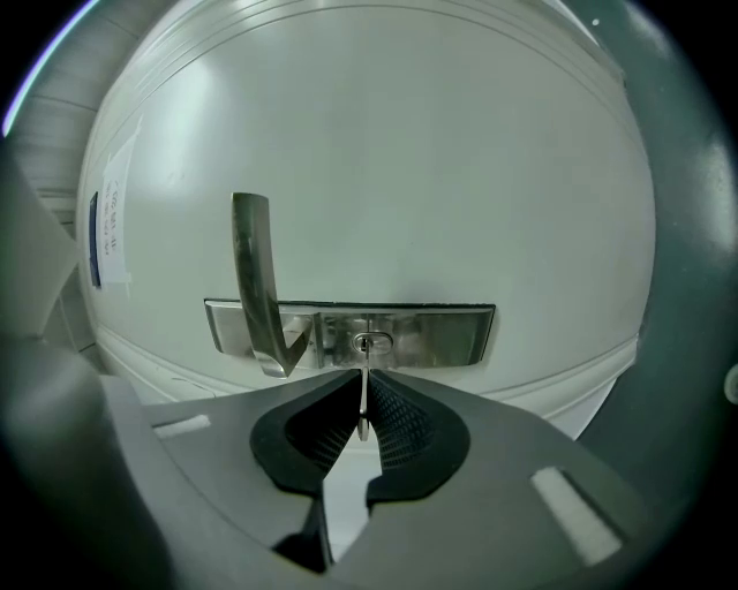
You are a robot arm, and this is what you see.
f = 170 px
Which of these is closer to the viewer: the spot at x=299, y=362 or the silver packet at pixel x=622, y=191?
Not in this picture.
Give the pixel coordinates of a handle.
x=250, y=277
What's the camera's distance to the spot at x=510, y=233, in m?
About 0.140 m.
